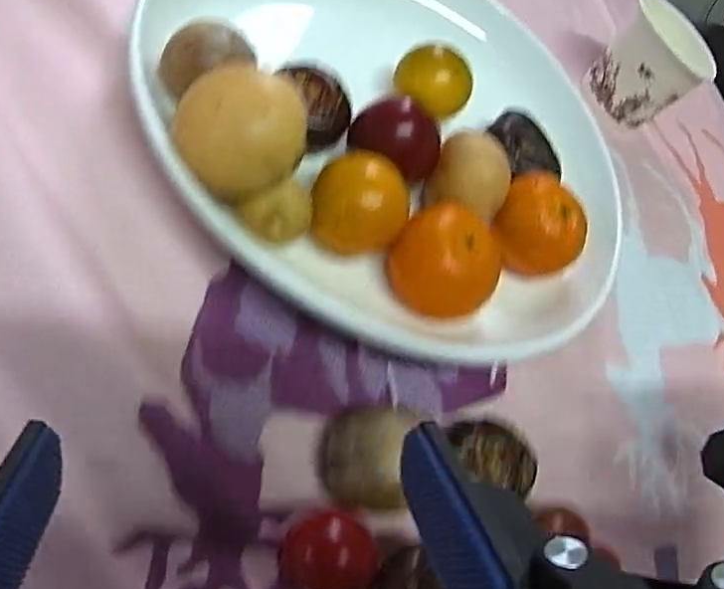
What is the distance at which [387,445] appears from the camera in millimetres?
197

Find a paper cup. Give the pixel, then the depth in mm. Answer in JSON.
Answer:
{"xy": [652, 58], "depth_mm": 337}

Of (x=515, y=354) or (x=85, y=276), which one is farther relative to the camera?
(x=515, y=354)

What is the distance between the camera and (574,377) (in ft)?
0.940

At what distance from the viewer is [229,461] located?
0.196m

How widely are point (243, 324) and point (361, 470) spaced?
2.68 inches

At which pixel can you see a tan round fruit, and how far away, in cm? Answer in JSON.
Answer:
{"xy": [364, 458], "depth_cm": 19.5}

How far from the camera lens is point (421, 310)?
0.768 feet

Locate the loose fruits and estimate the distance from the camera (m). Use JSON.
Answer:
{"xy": [369, 565], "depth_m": 0.180}

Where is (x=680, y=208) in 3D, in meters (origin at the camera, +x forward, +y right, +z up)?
(0.387, 0.228, 0.056)

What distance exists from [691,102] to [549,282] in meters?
0.330

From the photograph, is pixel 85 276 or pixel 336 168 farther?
pixel 336 168

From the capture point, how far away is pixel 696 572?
0.279 m

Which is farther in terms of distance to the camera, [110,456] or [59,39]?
[59,39]

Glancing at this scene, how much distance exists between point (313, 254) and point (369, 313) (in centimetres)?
3.1

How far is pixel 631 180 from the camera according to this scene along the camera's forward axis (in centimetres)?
37.4

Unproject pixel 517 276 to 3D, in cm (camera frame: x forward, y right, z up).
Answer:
(28.3, 7.4, 0.8)

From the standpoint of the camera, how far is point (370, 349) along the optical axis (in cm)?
23.9

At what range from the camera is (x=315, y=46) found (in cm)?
29.0

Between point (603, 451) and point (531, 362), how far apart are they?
60 mm
